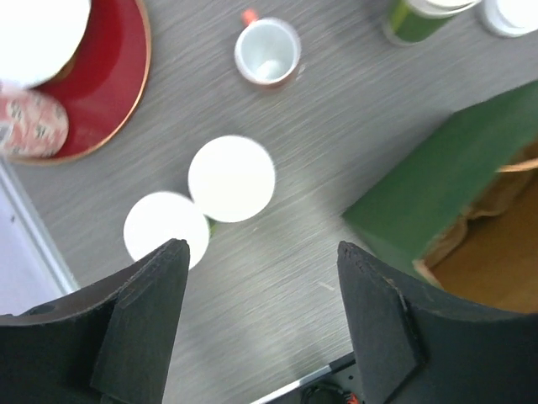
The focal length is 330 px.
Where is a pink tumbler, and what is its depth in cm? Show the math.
Pixel: (29, 122)
Edges: (34, 91), (34, 157)
Apparent size = 157 - 91 = 66 px
Physical size ≈ 8.3 cm
Distance from the camera = focal length * physical size / apparent size = 330 * 8.3 / 66 = 41.5 cm
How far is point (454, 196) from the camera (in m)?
0.20
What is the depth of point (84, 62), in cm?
45.3
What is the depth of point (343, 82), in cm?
44.1
